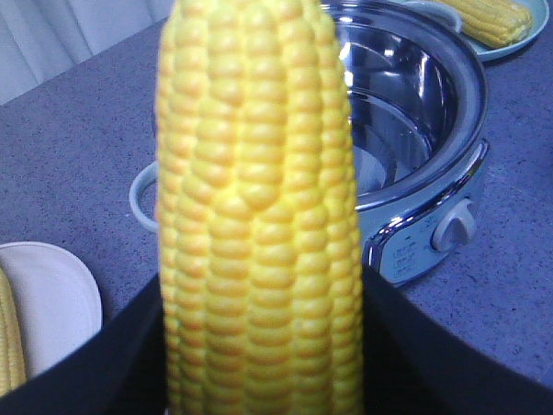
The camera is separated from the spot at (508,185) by 42 centimetres.
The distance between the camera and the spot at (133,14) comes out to 64 centimetres.
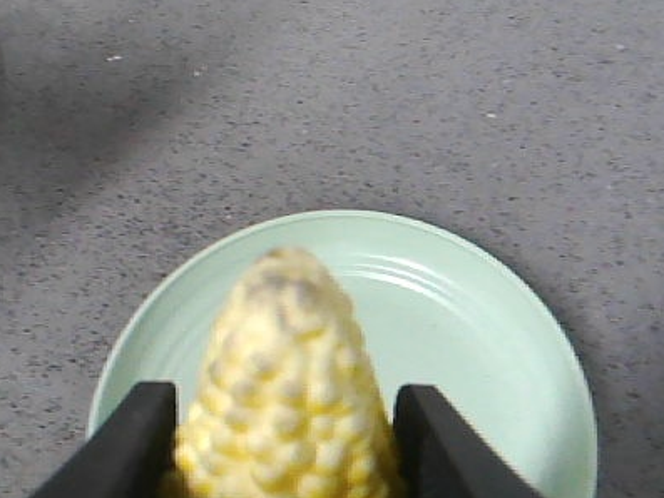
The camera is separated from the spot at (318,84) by 46 centimetres.
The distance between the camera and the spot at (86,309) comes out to 39 centimetres.
